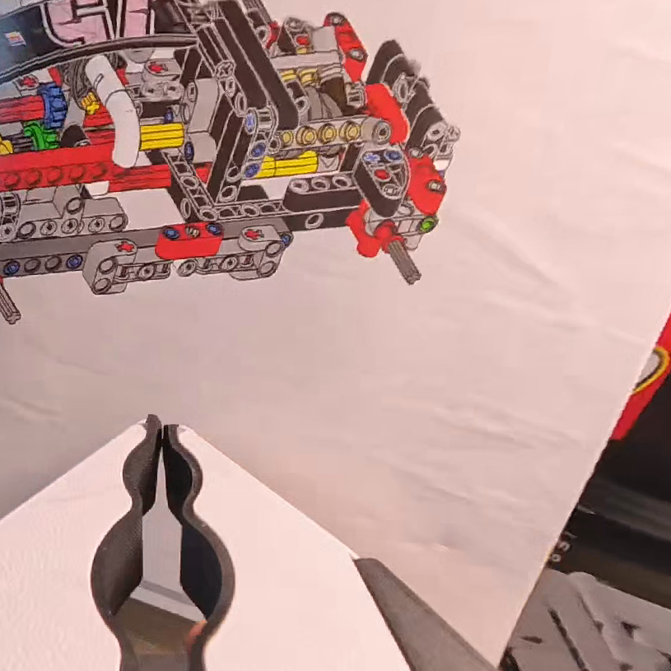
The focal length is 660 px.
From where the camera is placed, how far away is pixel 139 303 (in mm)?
160

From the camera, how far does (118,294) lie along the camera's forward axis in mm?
160

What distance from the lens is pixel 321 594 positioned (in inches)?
3.34

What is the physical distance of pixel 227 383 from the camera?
162 millimetres

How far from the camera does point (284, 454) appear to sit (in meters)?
0.163
